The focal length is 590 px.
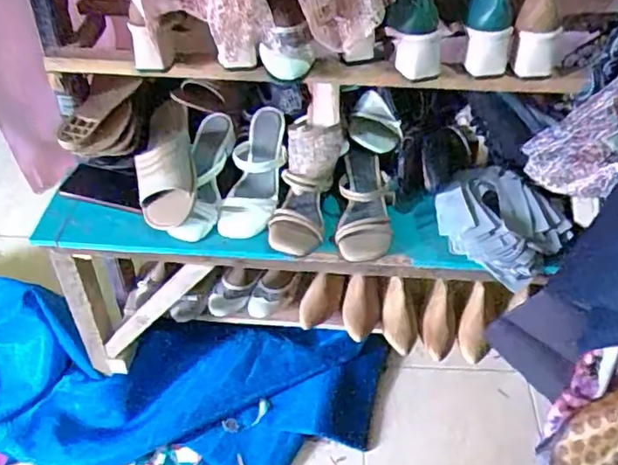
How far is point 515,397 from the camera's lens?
1355mm

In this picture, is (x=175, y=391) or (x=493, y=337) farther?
(x=175, y=391)

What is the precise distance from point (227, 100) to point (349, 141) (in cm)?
25.3

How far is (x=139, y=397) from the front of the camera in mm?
1271

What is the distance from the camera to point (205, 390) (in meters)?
1.304

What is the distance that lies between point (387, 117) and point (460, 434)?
760mm

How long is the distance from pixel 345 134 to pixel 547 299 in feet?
1.317

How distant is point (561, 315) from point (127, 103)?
0.758 meters

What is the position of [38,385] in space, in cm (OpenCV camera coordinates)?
(-58.4, 32.9, 125.4)

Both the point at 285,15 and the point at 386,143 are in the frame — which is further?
the point at 386,143

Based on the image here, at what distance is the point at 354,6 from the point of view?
0.704m

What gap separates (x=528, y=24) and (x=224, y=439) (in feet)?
3.257

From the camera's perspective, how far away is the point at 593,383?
0.669m

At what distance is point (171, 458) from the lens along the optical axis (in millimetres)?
1252

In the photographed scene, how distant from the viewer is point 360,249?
898 millimetres

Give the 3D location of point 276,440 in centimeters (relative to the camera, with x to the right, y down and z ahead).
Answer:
(-7.2, 45.7, 129.1)

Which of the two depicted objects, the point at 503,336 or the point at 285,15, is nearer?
the point at 285,15

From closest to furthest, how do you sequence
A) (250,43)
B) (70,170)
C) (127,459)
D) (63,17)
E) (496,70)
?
(250,43) < (496,70) < (63,17) < (70,170) < (127,459)

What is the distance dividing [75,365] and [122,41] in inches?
26.78

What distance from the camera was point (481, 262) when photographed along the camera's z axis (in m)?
0.863

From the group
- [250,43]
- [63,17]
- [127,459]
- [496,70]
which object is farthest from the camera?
[127,459]

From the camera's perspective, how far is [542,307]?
2.987 ft

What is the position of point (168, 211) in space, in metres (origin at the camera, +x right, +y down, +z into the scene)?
(-0.223, -0.034, 0.927)
